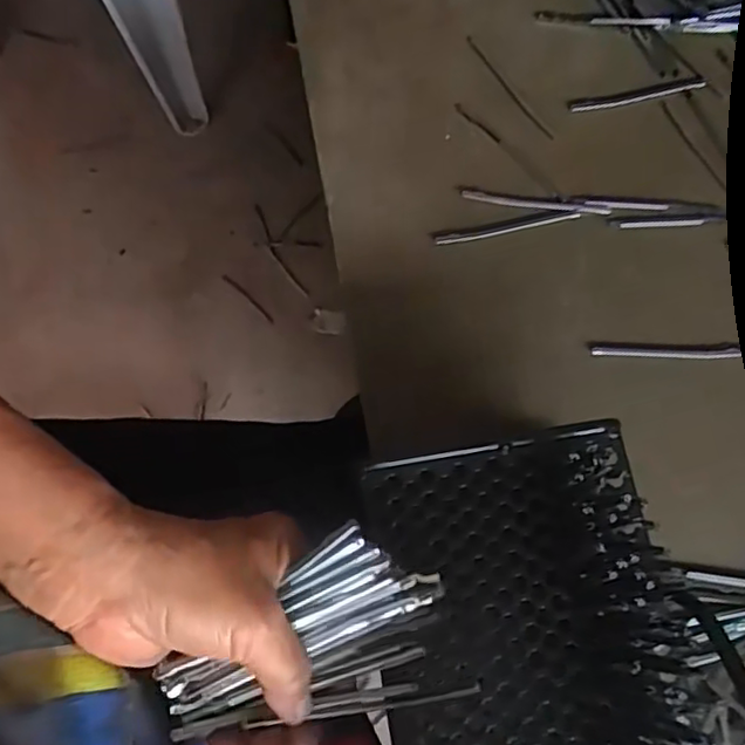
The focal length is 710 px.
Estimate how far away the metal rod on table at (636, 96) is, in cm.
54.3
